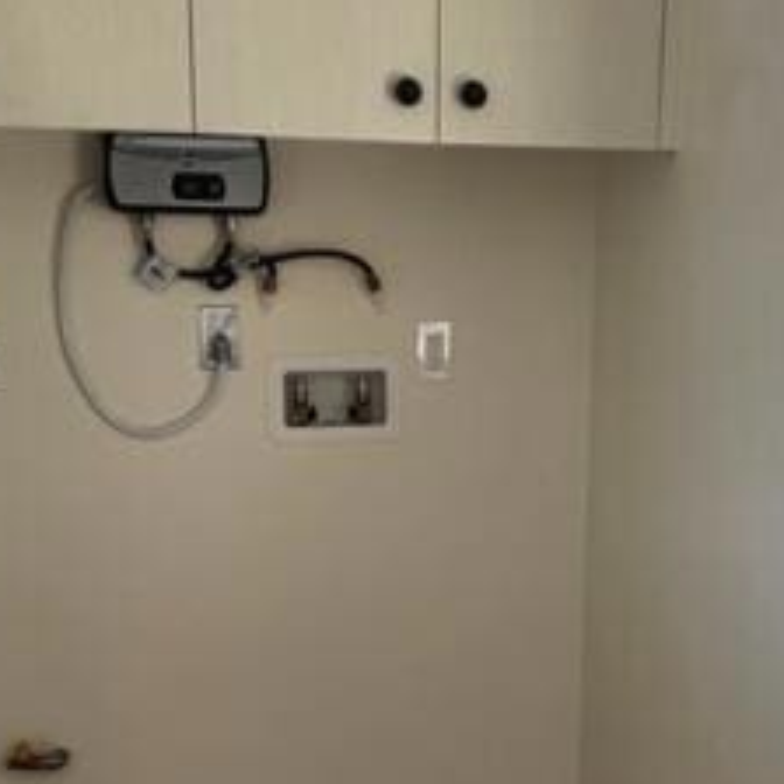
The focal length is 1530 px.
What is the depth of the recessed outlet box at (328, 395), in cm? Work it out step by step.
Endpoints: (279, 399), (391, 399)
Physical size ≈ 21.6 cm
Size in the image = 391 - 279 = 112 px
Depth = focal length · physical size / size in the image = 1530 · 21.6 / 112 = 295.1 cm
